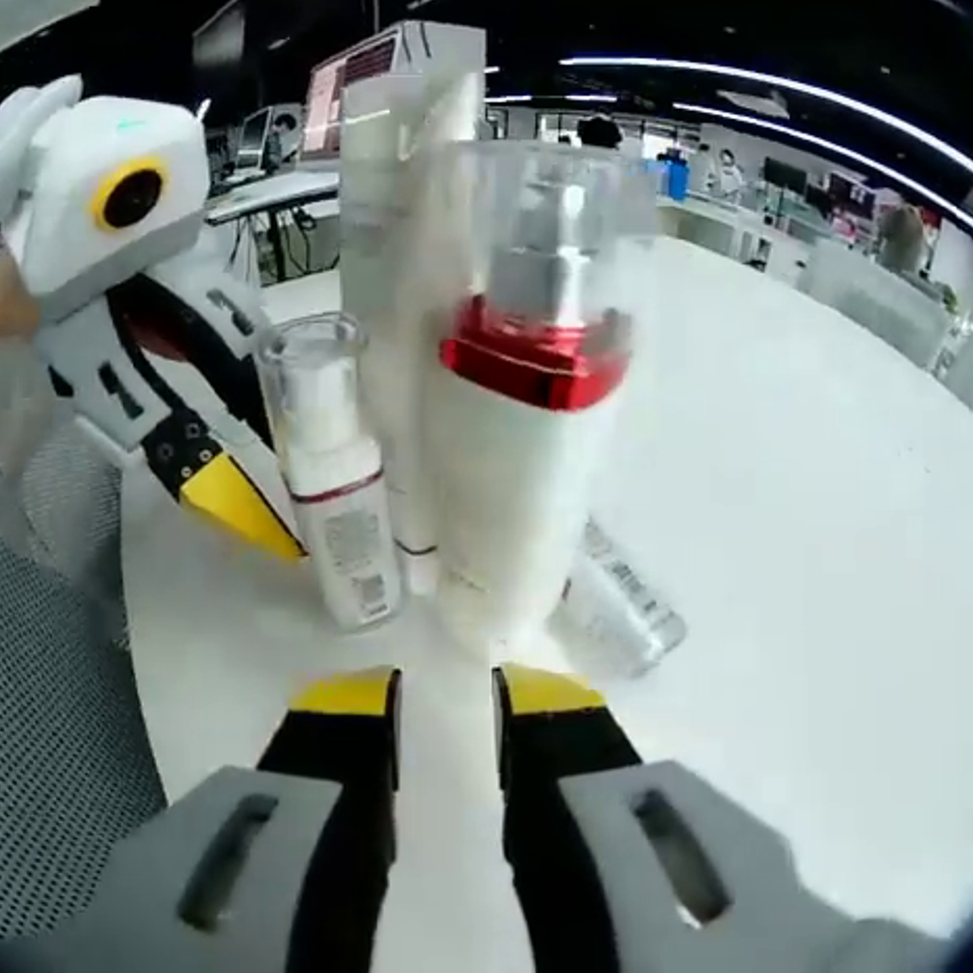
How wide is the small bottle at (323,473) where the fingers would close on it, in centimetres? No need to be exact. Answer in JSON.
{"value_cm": 3}
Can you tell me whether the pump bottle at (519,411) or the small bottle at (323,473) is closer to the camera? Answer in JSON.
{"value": "pump bottle"}
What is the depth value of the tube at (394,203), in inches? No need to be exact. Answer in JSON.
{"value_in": 3}
